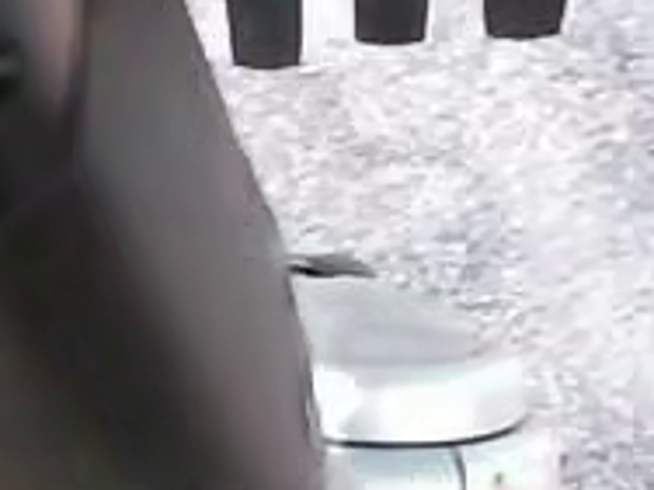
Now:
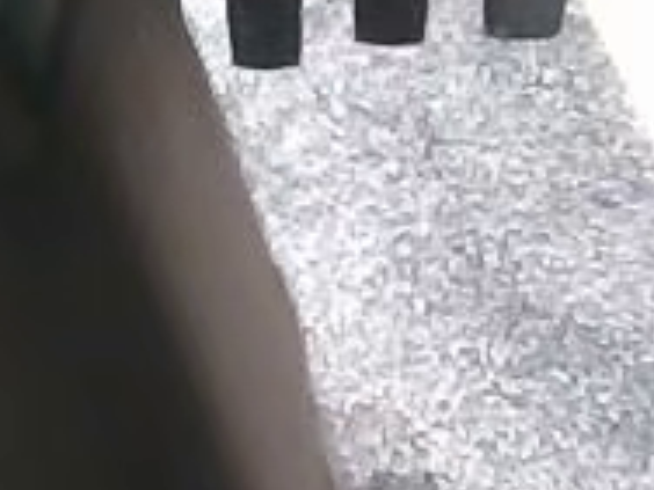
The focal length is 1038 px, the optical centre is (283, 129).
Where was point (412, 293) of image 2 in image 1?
[615, 194]
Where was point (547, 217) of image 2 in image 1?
out of view
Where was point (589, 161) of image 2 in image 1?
out of view
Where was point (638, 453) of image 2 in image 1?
out of view
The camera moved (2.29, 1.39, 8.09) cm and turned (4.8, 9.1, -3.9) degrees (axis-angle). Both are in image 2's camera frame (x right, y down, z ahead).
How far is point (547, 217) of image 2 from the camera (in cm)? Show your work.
In image 1: out of view, so can't triangulate
Estimated depth ~ 53.6 cm
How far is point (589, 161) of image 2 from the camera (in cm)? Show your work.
In image 1: out of view, so can't triangulate
Estimated depth ~ 54.7 cm
